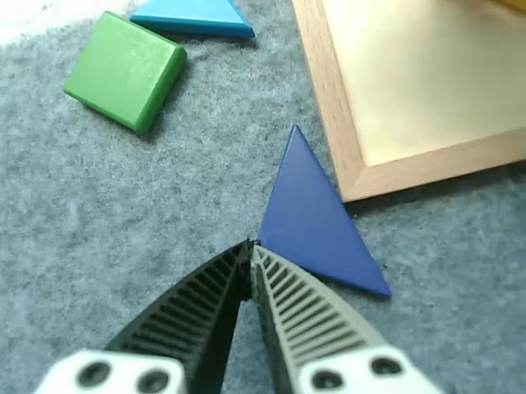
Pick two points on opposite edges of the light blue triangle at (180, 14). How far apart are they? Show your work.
True size ≈ 4.2 cm
Endpoints: (134, 12), (246, 19)
Apparent size = √((246 - 134)² + (19 - 12)²) = 112 px
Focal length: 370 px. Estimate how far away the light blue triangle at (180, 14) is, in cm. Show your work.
Distance = focal length · true size / apparent size = 370 · 4.2 / 112 = 13.9 cm
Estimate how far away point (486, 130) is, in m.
0.124
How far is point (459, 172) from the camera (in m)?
0.119
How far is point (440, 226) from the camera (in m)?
0.126
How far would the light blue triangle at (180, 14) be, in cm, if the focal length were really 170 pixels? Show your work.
Distance = focal length · true size / apparent size = 170 · 4.2 / 112 = 6.4 cm
